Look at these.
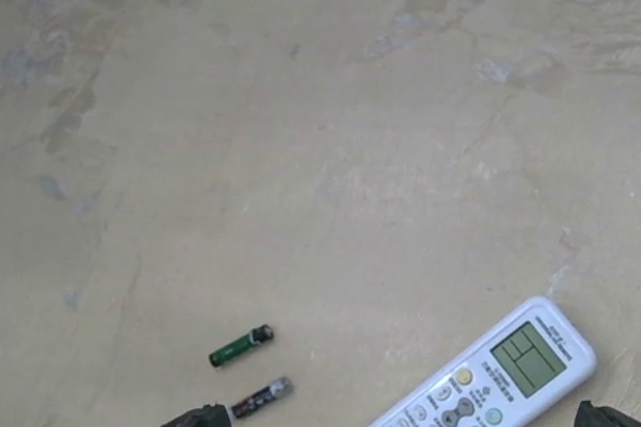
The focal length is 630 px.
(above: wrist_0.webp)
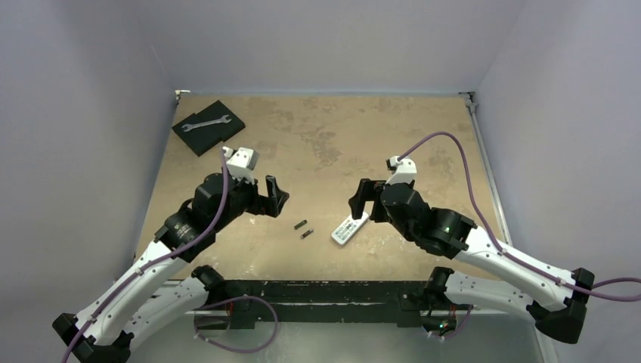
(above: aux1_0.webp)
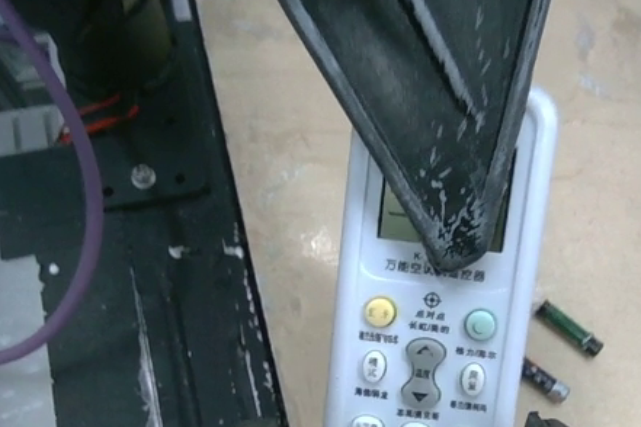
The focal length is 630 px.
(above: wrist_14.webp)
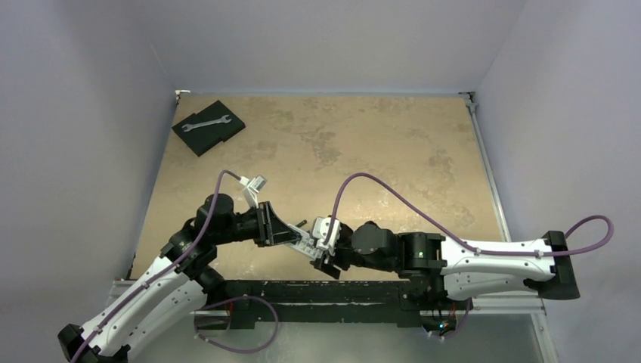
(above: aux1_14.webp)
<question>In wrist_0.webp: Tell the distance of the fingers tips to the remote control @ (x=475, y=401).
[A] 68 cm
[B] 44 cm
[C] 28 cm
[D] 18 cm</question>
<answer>[D]</answer>
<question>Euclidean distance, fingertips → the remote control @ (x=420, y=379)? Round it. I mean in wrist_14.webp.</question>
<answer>1 cm</answer>
